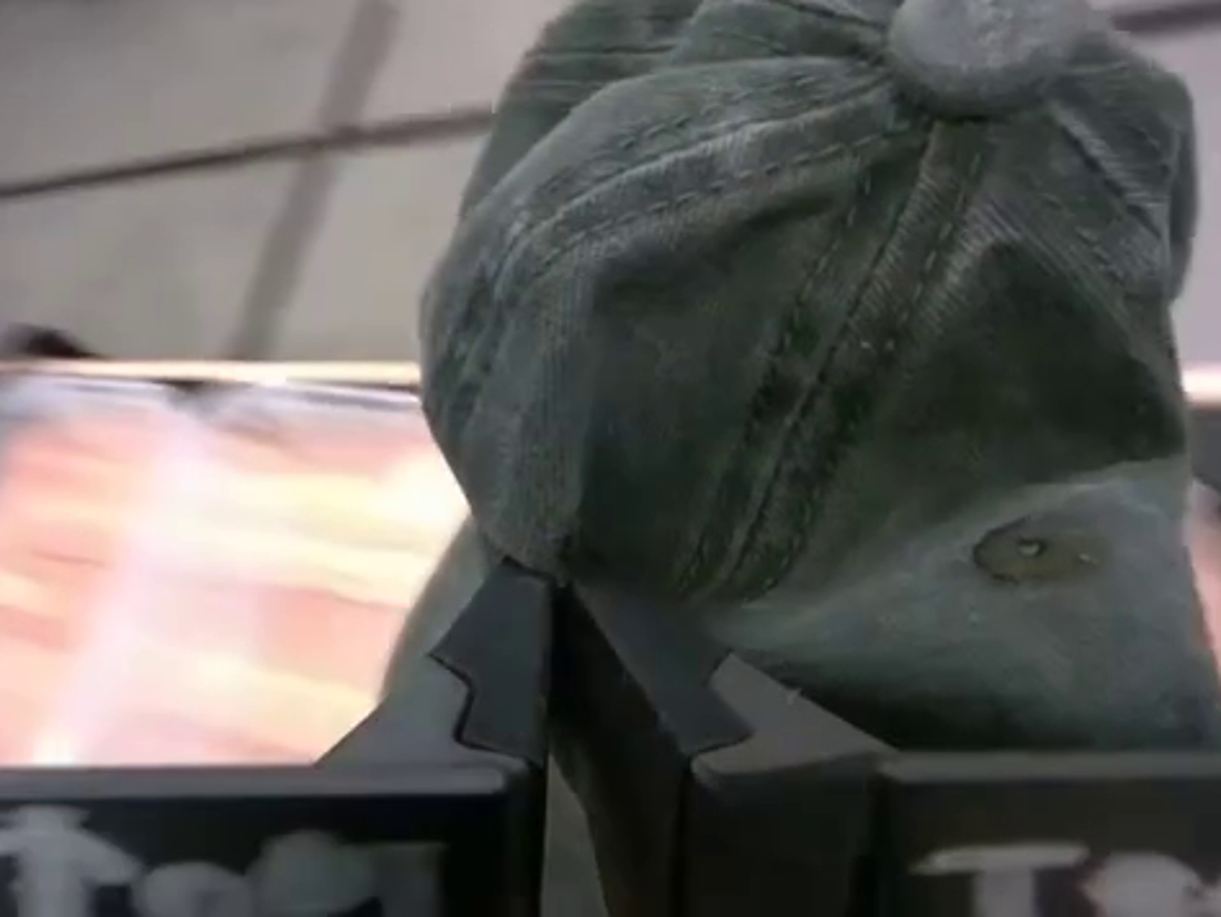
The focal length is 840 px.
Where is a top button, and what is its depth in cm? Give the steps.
Position in the image: (982, 42)
Edge pixels: (887, 54), (1075, 54)
Apparent size = 1075 - 887 = 188 px
True size ~ 2.2 cm
Distance = focal length * true size / apparent size = 840 * 2.2 / 188 = 9.8 cm
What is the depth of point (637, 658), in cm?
7.4
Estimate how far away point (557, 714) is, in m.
0.096
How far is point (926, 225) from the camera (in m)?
0.103
